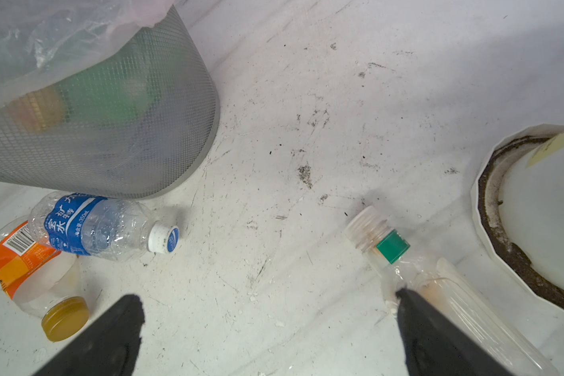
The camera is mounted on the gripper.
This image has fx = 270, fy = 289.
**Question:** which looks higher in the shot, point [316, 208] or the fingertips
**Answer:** Point [316, 208]

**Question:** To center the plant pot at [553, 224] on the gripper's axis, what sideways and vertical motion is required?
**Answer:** Right 8.4 inches, down 1.8 inches

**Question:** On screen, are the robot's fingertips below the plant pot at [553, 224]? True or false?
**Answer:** True

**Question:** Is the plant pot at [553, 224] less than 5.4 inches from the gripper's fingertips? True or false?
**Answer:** False

